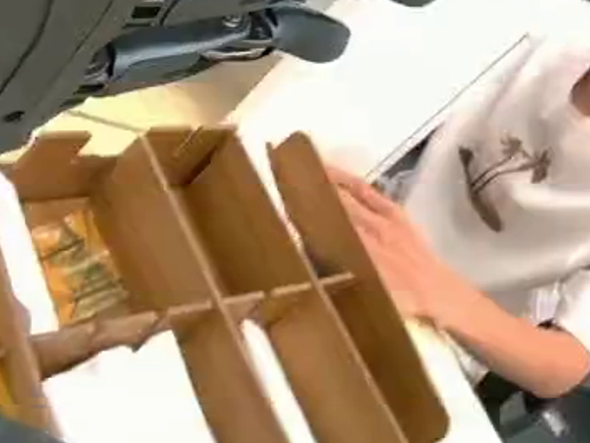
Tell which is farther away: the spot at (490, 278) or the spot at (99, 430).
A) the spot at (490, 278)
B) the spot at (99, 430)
A)

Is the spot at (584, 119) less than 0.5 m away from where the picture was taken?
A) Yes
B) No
B)

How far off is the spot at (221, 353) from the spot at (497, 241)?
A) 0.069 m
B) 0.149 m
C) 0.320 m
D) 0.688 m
D)

